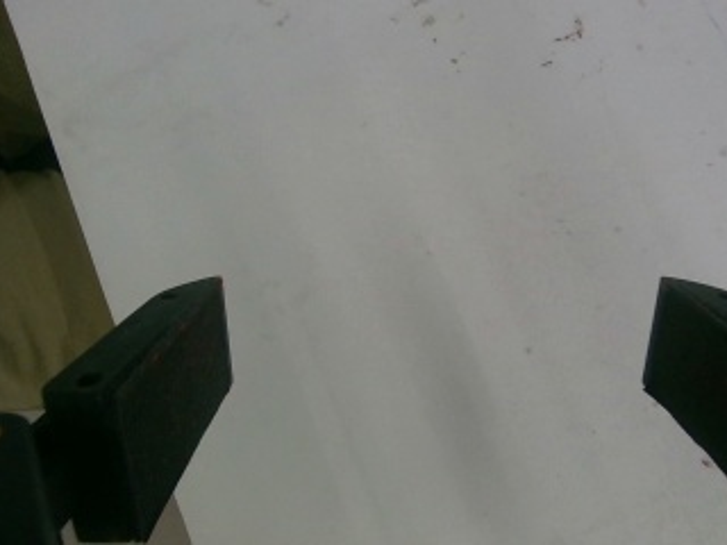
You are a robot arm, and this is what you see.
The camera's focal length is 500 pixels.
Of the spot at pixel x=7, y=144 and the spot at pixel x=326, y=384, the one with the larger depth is the spot at pixel x=7, y=144.
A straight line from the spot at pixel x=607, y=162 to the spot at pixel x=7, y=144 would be 46 cm long.
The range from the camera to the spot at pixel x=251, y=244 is 22 cm.
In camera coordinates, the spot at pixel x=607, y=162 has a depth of 21 cm.
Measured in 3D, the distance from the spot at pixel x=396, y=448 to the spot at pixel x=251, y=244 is 11 cm.
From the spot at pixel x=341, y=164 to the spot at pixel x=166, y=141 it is 8 cm.
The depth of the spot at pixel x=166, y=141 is 23 cm.
